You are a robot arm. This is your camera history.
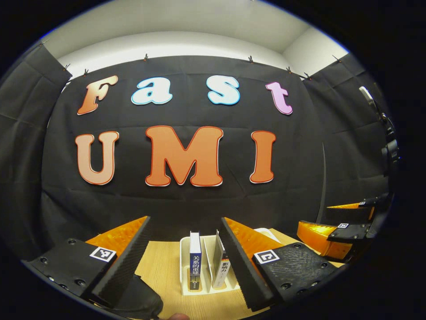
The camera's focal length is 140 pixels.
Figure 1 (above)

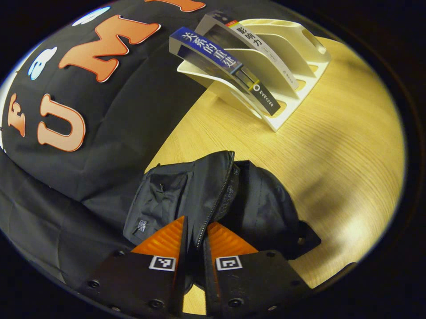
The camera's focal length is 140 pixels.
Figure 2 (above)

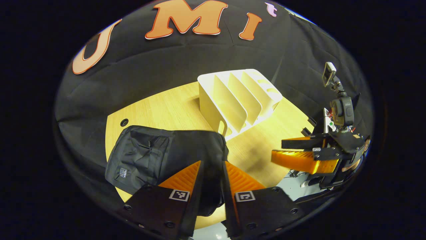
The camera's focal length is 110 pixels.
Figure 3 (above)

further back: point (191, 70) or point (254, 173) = Point (191, 70)
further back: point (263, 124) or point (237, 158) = Point (263, 124)
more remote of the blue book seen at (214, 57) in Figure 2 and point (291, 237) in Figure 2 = The blue book seen at (214, 57) in Figure 2
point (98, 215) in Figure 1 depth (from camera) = 56.3 cm
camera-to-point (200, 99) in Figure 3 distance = 45.7 cm
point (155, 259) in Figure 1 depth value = 47.1 cm
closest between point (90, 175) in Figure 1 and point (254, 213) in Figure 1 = Point (90, 175) in Figure 1
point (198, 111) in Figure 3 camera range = 53.4 cm
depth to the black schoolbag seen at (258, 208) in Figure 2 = 16.8 cm
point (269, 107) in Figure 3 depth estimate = 47.0 cm
